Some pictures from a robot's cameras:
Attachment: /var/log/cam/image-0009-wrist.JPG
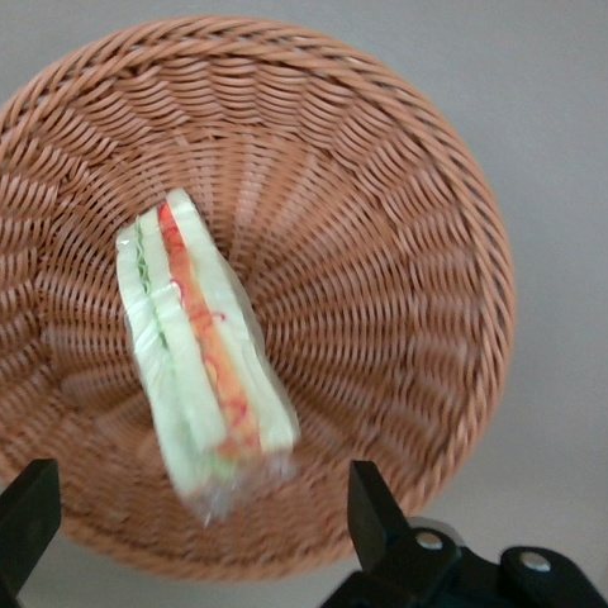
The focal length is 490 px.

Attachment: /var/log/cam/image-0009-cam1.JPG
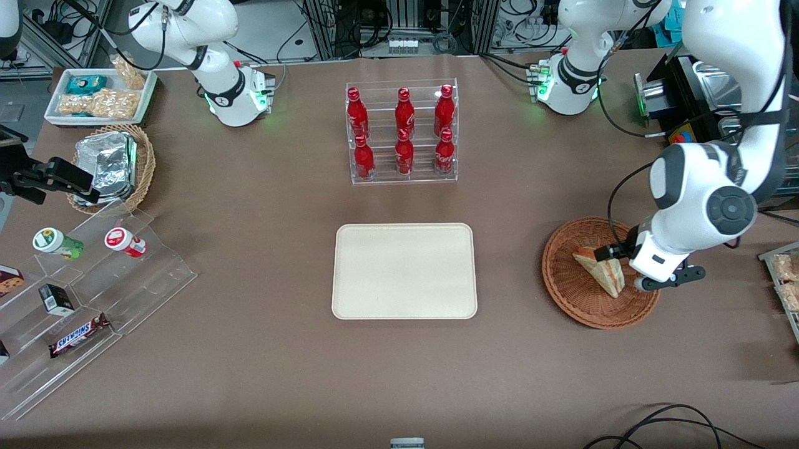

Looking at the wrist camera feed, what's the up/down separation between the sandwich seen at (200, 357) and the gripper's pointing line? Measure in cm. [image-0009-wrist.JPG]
up: 2.8 cm
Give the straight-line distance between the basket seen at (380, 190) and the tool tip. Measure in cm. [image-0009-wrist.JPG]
17.4 cm
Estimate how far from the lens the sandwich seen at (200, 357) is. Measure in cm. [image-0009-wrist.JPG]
19.6 cm
